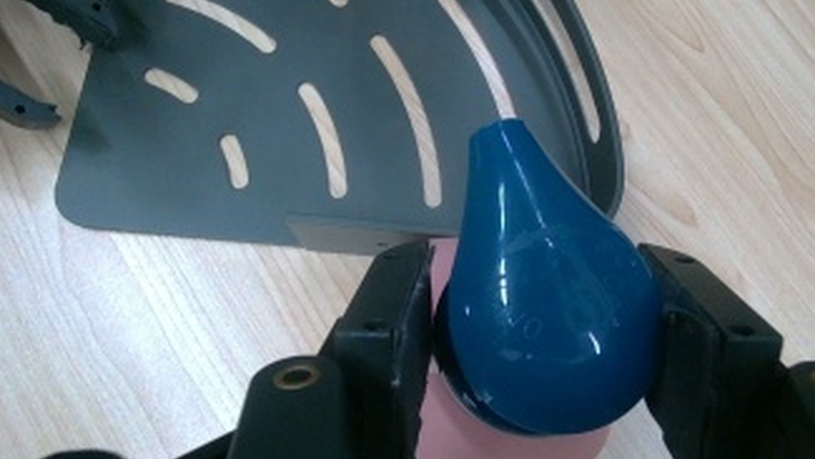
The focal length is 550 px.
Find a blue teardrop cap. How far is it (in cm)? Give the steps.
Position in the image: (550, 307)
Edge pixels: (529, 433), (576, 192)
Apparent size = √((576 − 529)² + (433 − 192)²) = 246 px
True size ≈ 4.0 cm
Distance = focal length × true size ÷ apparent size = 550 × 4.0 ÷ 246 = 8.9 cm
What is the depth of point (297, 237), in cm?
20.7
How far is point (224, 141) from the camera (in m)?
0.23
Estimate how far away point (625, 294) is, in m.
0.09
